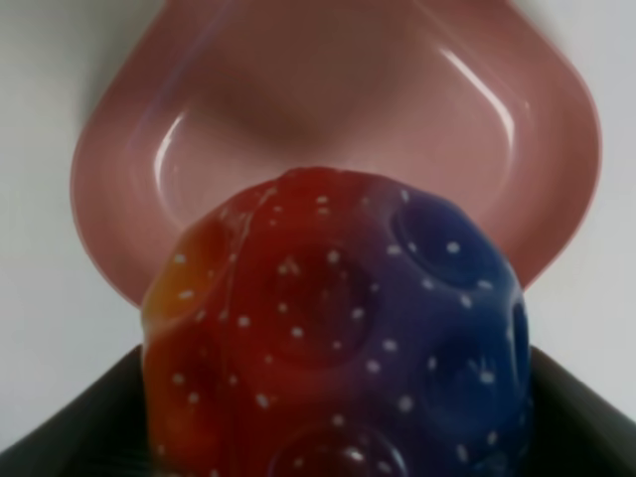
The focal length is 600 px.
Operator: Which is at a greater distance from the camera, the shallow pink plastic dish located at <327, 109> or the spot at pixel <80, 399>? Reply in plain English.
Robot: As for the shallow pink plastic dish located at <327, 109> and the spot at pixel <80, 399>, the farther away is the shallow pink plastic dish located at <327, 109>.
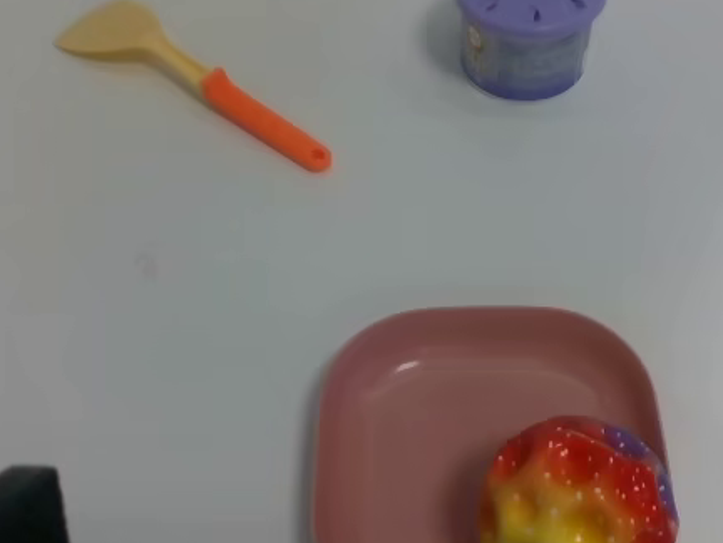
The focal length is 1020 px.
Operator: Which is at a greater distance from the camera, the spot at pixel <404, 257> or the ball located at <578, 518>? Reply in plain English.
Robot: As for the spot at pixel <404, 257> and the ball located at <578, 518>, the farther away is the spot at pixel <404, 257>.
